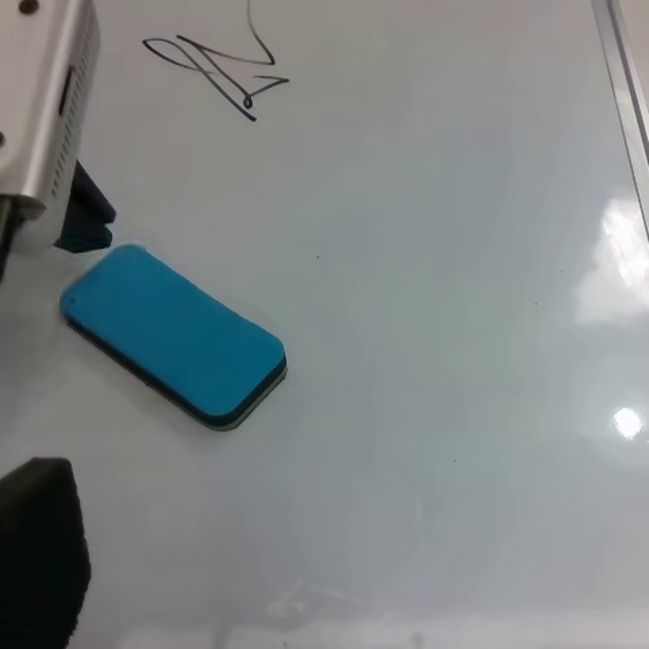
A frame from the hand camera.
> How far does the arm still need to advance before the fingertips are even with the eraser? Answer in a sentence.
The approach depth from the fingertips to the eraser is about 262 millimetres.
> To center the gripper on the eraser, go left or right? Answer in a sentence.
Measured against the claw, the eraser lies left.
